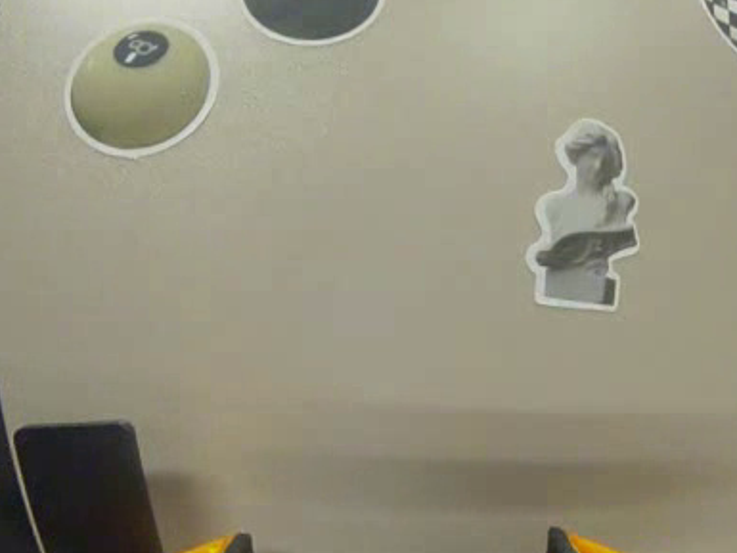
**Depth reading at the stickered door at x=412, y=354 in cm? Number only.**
15.9

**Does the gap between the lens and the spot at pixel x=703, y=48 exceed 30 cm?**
No.

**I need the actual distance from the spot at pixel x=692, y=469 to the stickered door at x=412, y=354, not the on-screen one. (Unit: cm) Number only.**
10.1

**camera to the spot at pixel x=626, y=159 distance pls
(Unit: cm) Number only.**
17.0

